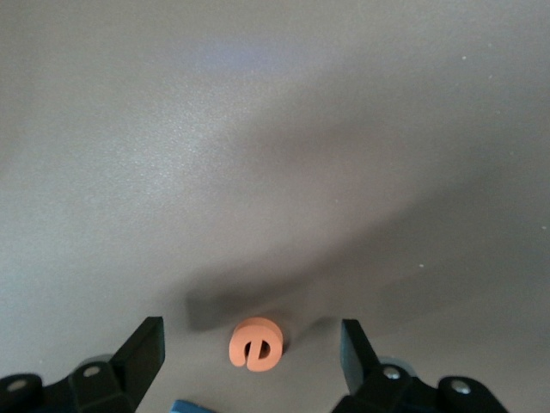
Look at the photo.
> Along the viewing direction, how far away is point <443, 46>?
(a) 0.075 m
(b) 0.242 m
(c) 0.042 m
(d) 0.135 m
(d)
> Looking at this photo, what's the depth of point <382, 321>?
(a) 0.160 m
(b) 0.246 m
(a)
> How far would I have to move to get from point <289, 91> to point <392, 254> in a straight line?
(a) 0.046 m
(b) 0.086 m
(b)
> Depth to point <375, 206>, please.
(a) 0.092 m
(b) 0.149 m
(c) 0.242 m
(b)
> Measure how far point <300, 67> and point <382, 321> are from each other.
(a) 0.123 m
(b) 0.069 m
(a)
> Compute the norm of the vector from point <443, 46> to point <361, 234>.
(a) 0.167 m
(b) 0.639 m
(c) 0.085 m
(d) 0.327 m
(c)
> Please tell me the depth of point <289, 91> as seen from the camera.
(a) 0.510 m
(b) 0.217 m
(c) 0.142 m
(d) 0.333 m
(c)
